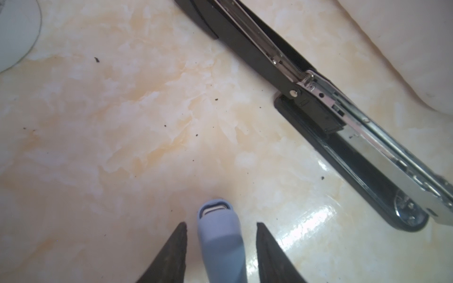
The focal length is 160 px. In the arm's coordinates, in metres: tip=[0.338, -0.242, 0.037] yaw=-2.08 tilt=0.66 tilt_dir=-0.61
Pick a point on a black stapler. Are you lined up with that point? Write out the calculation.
Black stapler: at (408, 193)
Where the gripper would land, going straight down: (219, 232)
Gap right in the image ≈ 0.134 m
Gap up in the image ≈ 0.018 m
Image right, in the arm's axes = (cos(yaw), sin(yaw)) = (cos(-2.08), sin(-2.08)) = (-0.487, -0.873)
Image up, in the arm's axes = (-sin(yaw), cos(yaw)) = (0.873, -0.487)
Move = gap right × image right + gap up × image up = 0.134 × (-0.487, -0.873) + 0.018 × (0.873, -0.487) = (-0.050, -0.126) m
New position = tip + move = (0.338, -0.242) + (-0.050, -0.126) = (0.288, -0.368) m
Distance to move = √((-0.050)² + (-0.126)²) = 0.136 m
Lined up (within 0.02 m)? 0.136 ≥ 0.02, so no
